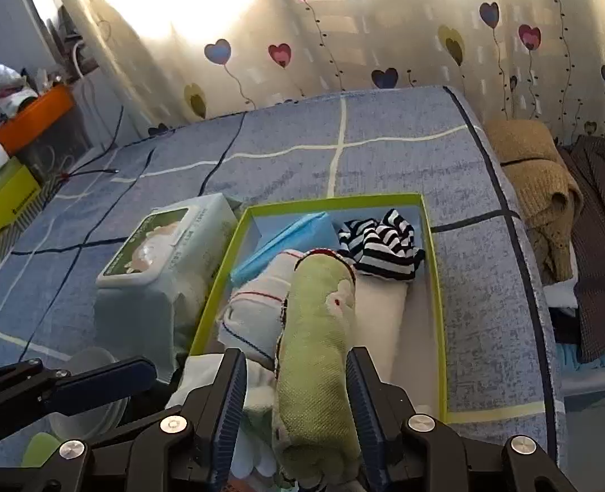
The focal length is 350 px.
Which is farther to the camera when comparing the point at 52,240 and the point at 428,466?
the point at 52,240

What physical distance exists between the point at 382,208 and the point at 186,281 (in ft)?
0.53

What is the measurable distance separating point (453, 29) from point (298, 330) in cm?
57.0

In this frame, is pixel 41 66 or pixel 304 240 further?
pixel 41 66

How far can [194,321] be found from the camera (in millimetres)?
225

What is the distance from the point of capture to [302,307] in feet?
0.51

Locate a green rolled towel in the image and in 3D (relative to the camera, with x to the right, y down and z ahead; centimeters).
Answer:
[314,359], at (0.5, 4.3, 12.8)

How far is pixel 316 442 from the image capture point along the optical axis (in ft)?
0.33

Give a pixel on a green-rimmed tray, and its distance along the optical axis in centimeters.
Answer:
(435, 314), 19.4 centimeters

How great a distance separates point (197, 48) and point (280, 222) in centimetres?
43.0

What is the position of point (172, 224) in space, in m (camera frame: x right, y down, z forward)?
(-0.103, -0.018, 0.261)

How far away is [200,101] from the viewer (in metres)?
0.59

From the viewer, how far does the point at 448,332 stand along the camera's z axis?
20.8 centimetres

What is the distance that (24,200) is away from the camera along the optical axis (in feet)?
2.04

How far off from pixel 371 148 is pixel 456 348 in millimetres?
257

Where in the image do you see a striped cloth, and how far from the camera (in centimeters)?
[382,244], 22.8 centimeters

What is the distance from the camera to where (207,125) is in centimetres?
57.5

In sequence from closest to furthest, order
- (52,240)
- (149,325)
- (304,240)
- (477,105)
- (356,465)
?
1. (356,465)
2. (149,325)
3. (304,240)
4. (52,240)
5. (477,105)

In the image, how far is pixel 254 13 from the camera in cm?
51.1

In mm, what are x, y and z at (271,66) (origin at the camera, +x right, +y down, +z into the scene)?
(-53, -325, 563)
